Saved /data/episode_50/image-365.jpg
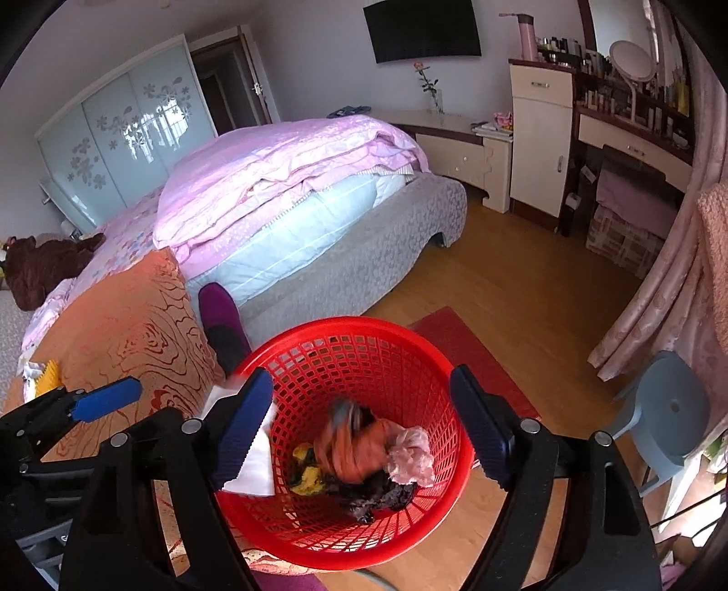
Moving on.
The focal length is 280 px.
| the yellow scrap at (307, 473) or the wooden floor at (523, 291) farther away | The wooden floor. |
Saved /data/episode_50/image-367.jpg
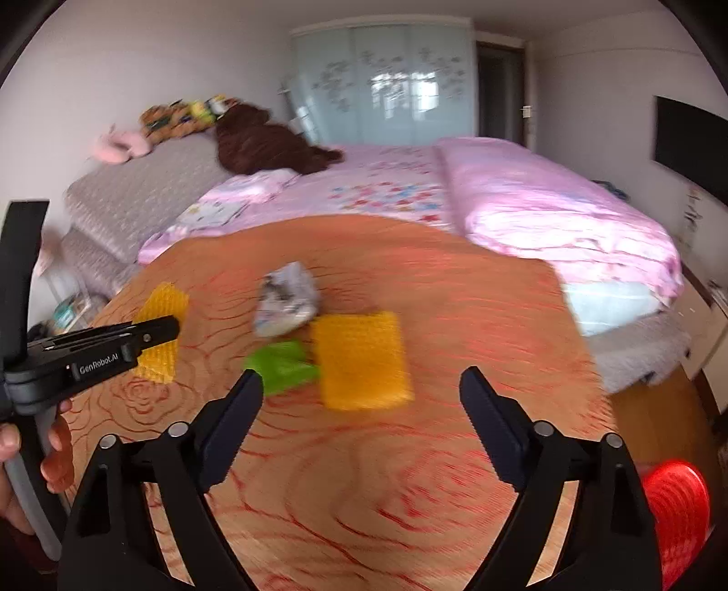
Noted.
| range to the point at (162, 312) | 18cm. |
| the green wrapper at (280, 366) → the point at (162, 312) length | 10cm. |
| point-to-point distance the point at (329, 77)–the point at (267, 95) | 101cm. |
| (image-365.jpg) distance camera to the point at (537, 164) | 95cm. |
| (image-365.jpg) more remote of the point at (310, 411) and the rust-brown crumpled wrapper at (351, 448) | The point at (310, 411). |
